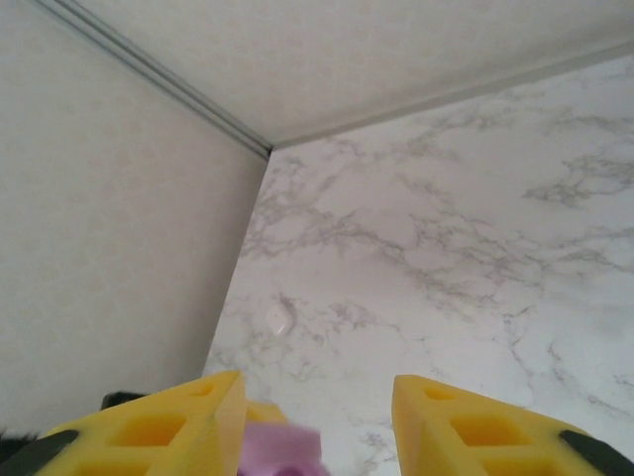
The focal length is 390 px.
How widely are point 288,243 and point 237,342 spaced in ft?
0.679

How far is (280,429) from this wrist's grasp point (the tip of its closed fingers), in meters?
0.044

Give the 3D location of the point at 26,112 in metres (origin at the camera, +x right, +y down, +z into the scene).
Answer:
(-0.458, -0.202, 0.609)

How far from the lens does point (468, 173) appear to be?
1.738ft

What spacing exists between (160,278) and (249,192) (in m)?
0.288

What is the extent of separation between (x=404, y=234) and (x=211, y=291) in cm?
47.4

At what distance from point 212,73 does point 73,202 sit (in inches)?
13.26

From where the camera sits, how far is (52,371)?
629mm

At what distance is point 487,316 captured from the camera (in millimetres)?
442

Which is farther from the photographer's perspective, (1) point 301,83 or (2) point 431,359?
(1) point 301,83

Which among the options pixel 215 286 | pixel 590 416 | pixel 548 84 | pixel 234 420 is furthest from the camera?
pixel 215 286

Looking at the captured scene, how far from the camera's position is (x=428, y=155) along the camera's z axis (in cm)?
58.8

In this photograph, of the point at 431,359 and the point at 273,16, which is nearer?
the point at 431,359

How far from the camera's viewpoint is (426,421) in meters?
0.068

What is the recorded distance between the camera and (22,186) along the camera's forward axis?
0.604m

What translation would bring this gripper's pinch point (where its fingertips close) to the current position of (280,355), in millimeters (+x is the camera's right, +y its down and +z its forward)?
(-59, 151, 543)

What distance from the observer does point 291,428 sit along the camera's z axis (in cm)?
12.9

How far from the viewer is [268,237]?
0.781 metres

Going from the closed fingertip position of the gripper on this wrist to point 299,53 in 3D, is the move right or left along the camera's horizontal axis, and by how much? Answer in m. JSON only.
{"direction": "left", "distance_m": 0.028}

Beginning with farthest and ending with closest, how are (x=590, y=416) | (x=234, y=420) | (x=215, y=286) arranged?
(x=215, y=286)
(x=590, y=416)
(x=234, y=420)

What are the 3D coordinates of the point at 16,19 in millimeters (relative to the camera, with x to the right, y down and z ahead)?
(-467, -344, 604)

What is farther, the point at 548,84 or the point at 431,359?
the point at 548,84

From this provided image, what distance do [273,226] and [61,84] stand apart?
43.3 centimetres

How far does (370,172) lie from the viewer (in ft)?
2.151

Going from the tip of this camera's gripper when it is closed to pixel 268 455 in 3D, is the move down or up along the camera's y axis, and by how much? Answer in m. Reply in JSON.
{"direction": "down", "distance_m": 0.030}

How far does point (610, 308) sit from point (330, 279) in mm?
365

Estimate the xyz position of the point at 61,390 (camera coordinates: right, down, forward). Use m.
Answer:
(-0.421, 0.246, 0.638)
